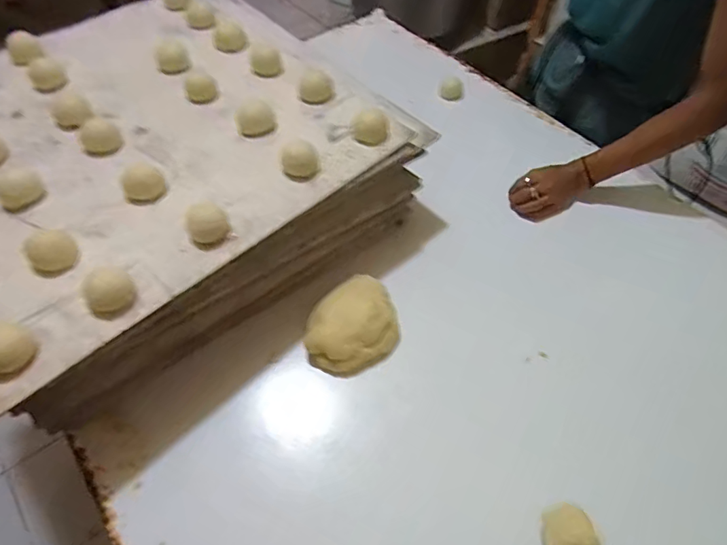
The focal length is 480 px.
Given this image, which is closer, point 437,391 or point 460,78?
point 437,391

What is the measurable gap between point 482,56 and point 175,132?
2088 millimetres

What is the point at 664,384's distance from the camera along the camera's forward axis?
686 mm

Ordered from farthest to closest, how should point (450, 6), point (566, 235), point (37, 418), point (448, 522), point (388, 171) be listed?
point (450, 6), point (566, 235), point (448, 522), point (388, 171), point (37, 418)

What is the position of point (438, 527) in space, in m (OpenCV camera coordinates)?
(0.114, 0.389, 0.738)

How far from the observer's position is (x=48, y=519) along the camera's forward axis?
562mm

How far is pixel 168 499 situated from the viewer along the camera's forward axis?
669 mm

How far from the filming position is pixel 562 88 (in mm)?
1018

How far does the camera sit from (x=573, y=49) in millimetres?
982

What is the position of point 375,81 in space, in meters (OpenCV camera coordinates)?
(0.025, -0.404, 1.026)

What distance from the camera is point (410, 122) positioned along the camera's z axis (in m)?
0.722

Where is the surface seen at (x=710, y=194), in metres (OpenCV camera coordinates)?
(1.262, -0.283, 1.761)

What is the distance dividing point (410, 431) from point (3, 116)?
2.527ft

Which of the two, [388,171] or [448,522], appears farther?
[448,522]

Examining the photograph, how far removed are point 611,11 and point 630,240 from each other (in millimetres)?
423

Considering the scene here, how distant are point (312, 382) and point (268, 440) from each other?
0.106 metres

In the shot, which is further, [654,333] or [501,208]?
[501,208]

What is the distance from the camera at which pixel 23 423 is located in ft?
1.727

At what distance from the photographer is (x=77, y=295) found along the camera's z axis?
50.9 cm

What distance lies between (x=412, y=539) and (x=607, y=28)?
0.947 m

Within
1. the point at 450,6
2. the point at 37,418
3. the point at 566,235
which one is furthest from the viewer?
the point at 450,6

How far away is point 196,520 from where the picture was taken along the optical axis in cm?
68.6

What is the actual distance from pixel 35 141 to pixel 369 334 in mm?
536
